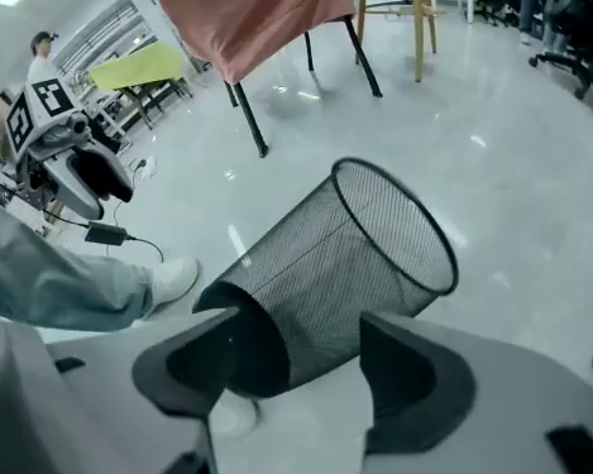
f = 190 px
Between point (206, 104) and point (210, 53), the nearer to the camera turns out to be point (210, 53).
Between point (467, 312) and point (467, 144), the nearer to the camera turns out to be point (467, 312).
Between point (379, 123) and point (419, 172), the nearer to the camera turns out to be point (419, 172).
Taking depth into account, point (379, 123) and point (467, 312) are fifty-five centimetres apart.
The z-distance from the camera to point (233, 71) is forty-four centimetres.
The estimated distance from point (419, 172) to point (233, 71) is sixty centimetres.
